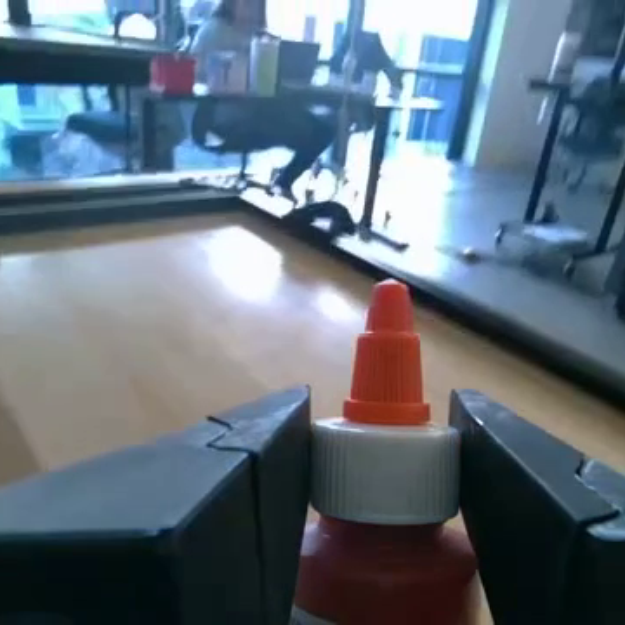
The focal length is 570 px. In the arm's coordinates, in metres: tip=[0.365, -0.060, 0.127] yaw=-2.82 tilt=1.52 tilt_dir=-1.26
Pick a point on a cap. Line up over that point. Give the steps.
Cap: at (388, 361)
Going straight down, the gripper lands at: (388, 410)
Offset right in the image ≈ -0.002 m
Offset up in the image ≈ -0.006 m (as if seen from straight overhead; perspective puts the point's pixel above the landing spot)
Image right, in the arm's axes = (cos(yaw), sin(yaw)) = (cos(-2.82), sin(-2.82)) = (-0.949, -0.316)
Image up, in the arm's axes = (-sin(yaw), cos(yaw)) = (0.316, -0.949)
Move = offset right * image right + offset up * image up = -0.002 * (-0.949, -0.316) + (-0.006) * (0.316, -0.949) = (0.000, 0.006) m
New position = tip + move = (0.365, -0.060) + (0.000, 0.006) = (0.365, -0.054) m
Length of the move = sqrt(0.000^2 + 0.006^2) = 0.006 m
Lined up already (within 0.02 m)? 0.006 < 0.02, so yes
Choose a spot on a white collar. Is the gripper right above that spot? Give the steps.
White collar: at (379, 469)
Going straight down, the gripper lands at: (388, 410)
Offset right in the image ≈ -0.003 m
Offset up in the image ≈ -0.022 m
Image right, in the arm's axes = (cos(yaw), sin(yaw)) = (cos(-2.82), sin(-2.82)) = (-0.949, -0.316)
Image up, in the arm's axes = (-sin(yaw), cos(yaw)) = (0.316, -0.949)
Move = offset right * image right + offset up * image up = -0.003 * (-0.949, -0.316) + (-0.022) * (0.316, -0.949) = (-0.004, 0.022) m
New position = tip + move = (0.365, -0.060) + (-0.004, 0.022) = (0.361, -0.038) m
Length of the move = sqrt((-0.004)^2 + 0.022^2) = 0.022 m
Lined up (within 0.02 m)? 0.022 >= 0.02, so no
